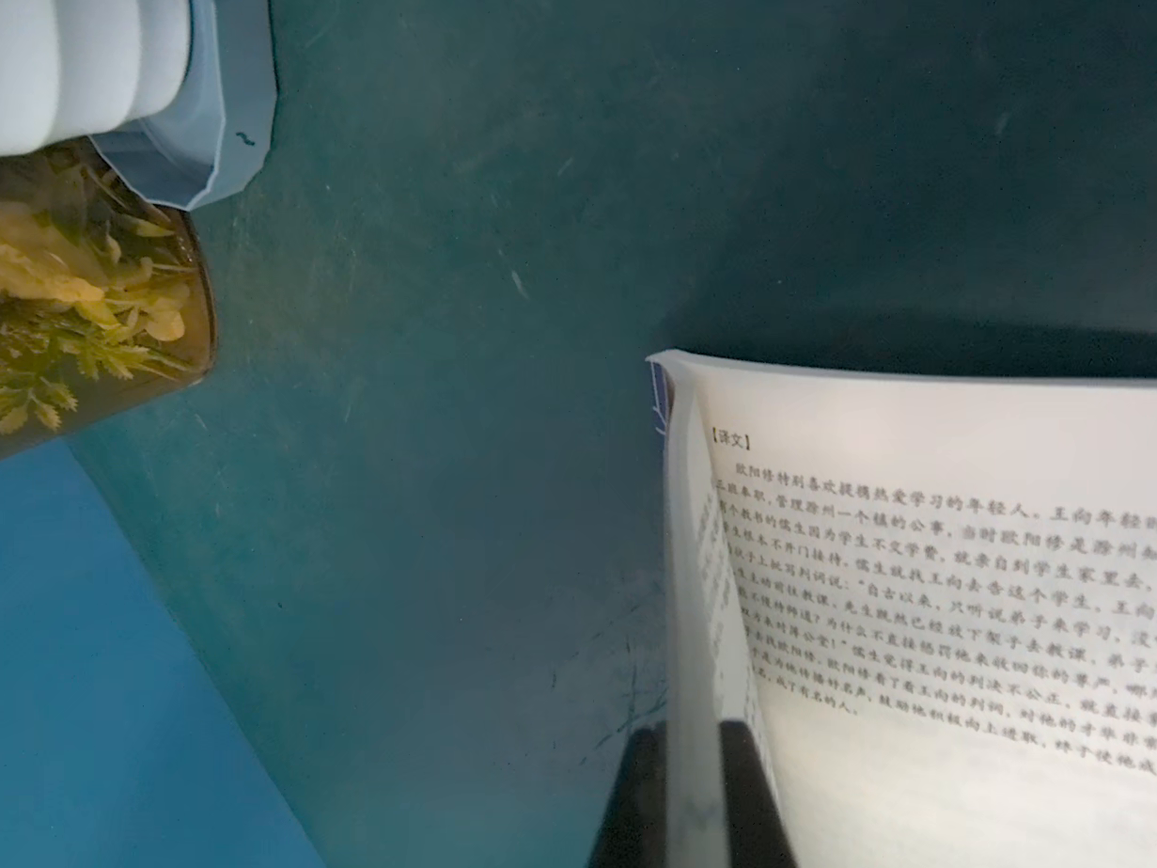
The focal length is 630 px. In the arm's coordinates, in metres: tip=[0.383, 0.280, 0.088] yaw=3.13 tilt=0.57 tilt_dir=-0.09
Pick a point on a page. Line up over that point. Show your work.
Page: pixel (994, 549)
Where the gripper would land: (849, 542)
Error right in the picture ≈ 0.029 m
Error up in the picture ≈ 0.008 m
Picture right, in the arm's axes = (cos(yaw), sin(yaw)) = (cos(3.13), sin(3.13)) = (-1.000, 0.012)
Picture up, in the arm's axes = (-sin(yaw), cos(yaw)) = (-0.012, -1.000)
Move = error right × picture right + error up × picture up = 0.029 × (-1.000, 0.012) + 0.008 × (-0.012, -1.000) = (-0.029, -0.008) m
New position = tip + move = (0.383, 0.280) + (-0.029, -0.008) = (0.354, 0.272) m
Length of the move = √((-0.029)² + (-0.008)²) = 0.030 m
Lined up before moving (within 0.02 m)? 0.030 ≥ 0.02, so no
